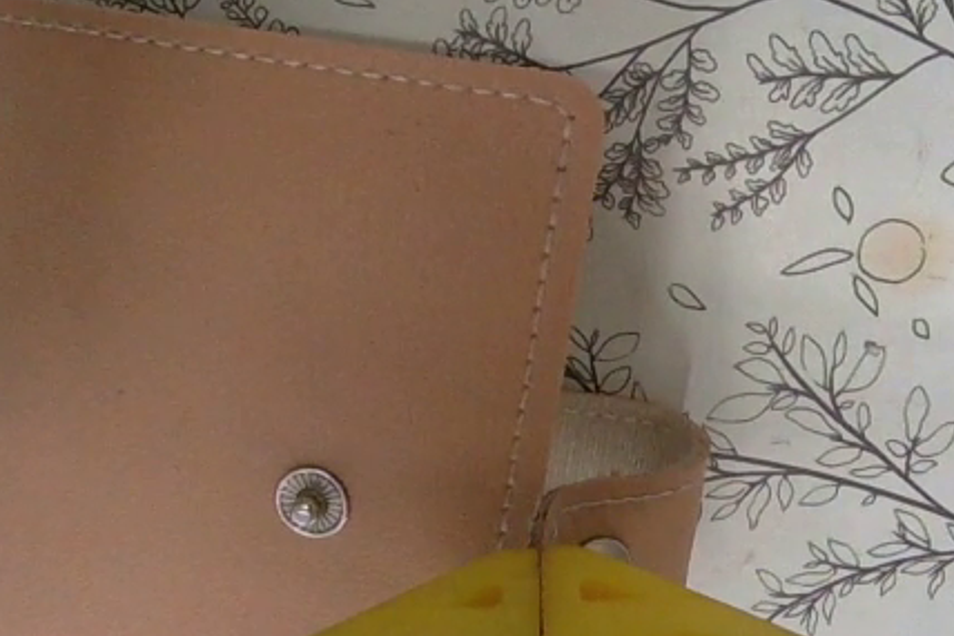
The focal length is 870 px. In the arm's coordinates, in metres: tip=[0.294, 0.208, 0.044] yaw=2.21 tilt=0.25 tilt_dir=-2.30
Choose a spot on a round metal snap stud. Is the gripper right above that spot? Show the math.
Round metal snap stud: at (313, 505)
Where the gripper would land: (545, 503)
Offset right in the image ~ -0.027 m
Offset up in the image ~ 0.006 m
Image right, in the arm's axes = (cos(yaw), sin(yaw)) = (cos(2.21), sin(2.21)) = (-0.597, 0.803)
Image up, in the arm's axes = (-sin(yaw), cos(yaw)) = (-0.803, -0.597)
Move = offset right * image right + offset up * image up = -0.027 * (-0.597, 0.803) + 0.006 * (-0.803, -0.597) = (0.011, -0.025) m
Target = tip + move = (0.294, 0.208) + (0.011, -0.025) = (0.305, 0.183) m
Distance to move = sqrt(0.011**2 + (-0.025)**2) = 0.027 m
Lined up (within 0.02 m)? 0.027 >= 0.02, so no
